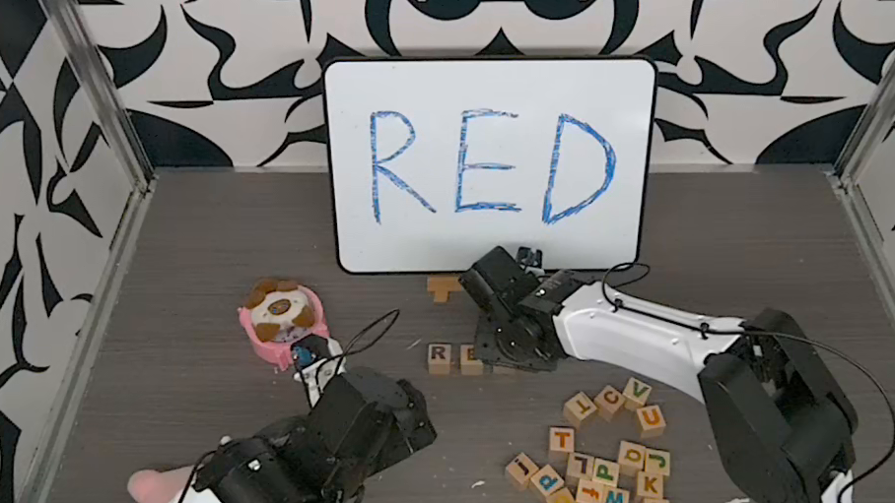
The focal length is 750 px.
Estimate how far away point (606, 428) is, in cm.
94.1
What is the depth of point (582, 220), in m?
1.008
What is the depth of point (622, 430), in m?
0.940
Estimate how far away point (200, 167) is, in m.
1.259
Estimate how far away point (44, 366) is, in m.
1.003
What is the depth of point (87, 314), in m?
1.116
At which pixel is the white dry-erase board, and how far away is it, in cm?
(433, 166), 97.4 cm
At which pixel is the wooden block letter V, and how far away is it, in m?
(632, 400), 0.948 m
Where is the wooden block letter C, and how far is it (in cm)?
(610, 401), 93.8 cm
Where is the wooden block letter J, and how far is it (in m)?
(523, 468), 0.886 m
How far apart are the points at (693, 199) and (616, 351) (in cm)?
65.6
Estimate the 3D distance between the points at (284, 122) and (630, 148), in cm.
56.0
